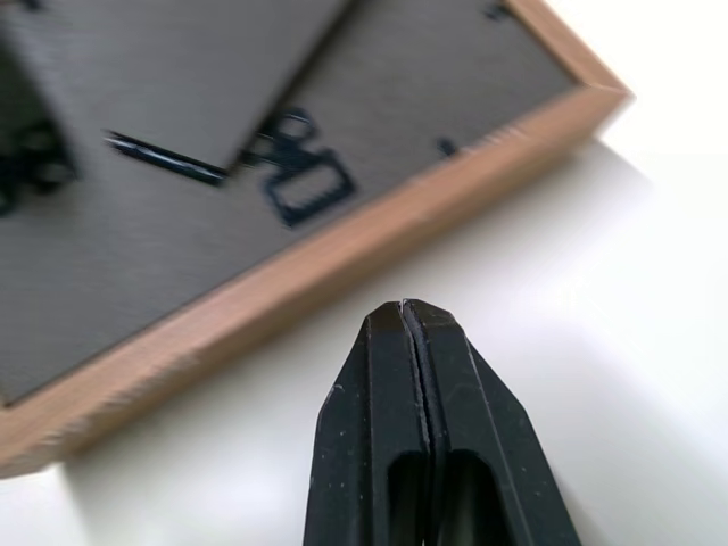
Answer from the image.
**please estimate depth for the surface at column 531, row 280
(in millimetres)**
122 mm

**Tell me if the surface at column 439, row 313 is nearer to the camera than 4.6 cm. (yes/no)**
no

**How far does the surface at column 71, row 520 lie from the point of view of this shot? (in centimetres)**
10.2 cm

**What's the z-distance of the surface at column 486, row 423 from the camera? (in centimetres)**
6.0 cm

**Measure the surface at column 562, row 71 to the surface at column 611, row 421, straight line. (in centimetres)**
10.3 cm

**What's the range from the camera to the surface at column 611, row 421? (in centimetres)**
10.8 cm

